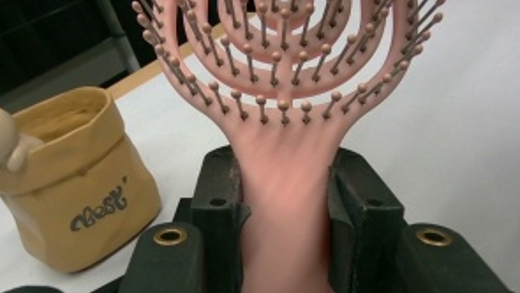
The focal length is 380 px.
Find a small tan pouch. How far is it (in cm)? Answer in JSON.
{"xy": [74, 189], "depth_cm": 19.5}
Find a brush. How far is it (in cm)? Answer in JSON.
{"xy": [282, 115], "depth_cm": 9.6}
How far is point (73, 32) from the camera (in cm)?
158.2
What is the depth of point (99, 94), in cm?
22.0
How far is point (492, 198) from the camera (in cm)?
19.4
